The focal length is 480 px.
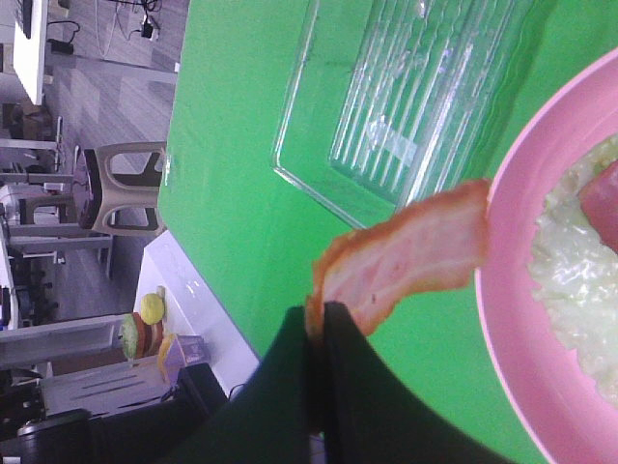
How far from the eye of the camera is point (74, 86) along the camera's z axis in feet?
13.18

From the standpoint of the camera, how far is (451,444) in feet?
0.21

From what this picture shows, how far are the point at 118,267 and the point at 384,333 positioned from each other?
307.7 cm

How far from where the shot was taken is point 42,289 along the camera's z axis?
4.49 meters

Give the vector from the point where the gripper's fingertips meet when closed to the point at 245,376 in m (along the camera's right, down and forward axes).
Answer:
(-0.131, 0.302, 0.881)

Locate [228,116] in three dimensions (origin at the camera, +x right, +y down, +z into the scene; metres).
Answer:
(-0.089, -0.109, 0.534)

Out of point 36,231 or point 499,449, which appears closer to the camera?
point 499,449

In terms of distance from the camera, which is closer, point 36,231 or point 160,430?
point 160,430

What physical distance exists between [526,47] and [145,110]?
2.74 metres

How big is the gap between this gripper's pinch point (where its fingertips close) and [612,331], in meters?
0.15

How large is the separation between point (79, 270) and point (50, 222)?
68.2 centimetres

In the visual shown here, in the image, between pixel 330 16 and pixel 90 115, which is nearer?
pixel 330 16

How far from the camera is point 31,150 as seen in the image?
432.7 centimetres

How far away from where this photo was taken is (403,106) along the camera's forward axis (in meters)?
0.33

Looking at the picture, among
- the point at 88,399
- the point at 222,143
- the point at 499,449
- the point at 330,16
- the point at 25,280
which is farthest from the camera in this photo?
the point at 25,280

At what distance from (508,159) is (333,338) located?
0.564ft

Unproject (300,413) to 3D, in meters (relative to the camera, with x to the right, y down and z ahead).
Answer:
(-0.001, 0.030, 0.073)

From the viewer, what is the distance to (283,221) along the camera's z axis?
1.468 feet

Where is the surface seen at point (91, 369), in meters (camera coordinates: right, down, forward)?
(-0.568, 0.403, 1.271)

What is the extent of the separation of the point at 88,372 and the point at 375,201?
117.2 centimetres

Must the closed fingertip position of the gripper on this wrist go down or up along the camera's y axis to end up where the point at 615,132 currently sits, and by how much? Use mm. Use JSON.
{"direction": "up", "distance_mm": 68}

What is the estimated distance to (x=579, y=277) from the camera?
0.21 meters

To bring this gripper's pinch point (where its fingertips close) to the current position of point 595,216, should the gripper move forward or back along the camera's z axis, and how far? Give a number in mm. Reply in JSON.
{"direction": "forward", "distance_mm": 87}

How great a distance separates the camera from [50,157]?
174.18 inches

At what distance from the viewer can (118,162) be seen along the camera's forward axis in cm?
258.3

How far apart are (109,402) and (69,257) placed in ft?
10.93

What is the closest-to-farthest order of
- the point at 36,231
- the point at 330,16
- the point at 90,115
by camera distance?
the point at 330,16 → the point at 36,231 → the point at 90,115
